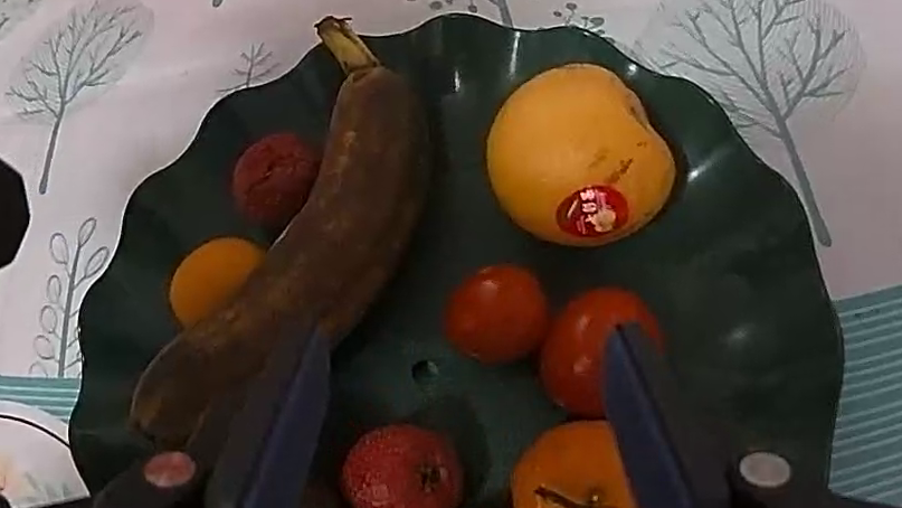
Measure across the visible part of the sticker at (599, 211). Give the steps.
Physical span ≈ 2.0 cm
Edges: (557, 211), (627, 211)
Span in pixels = 627 - 557 = 70 px
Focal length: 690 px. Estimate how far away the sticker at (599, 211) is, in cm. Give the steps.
Depth = focal length × physical span / span in pixels = 690 × 2.0 / 70 = 19.7 cm
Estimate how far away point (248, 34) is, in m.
0.301
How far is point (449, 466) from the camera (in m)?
0.170
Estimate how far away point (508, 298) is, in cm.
18.6
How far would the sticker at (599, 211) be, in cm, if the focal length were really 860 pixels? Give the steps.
Depth = focal length × physical span / span in pixels = 860 × 2.0 / 70 = 24.6 cm
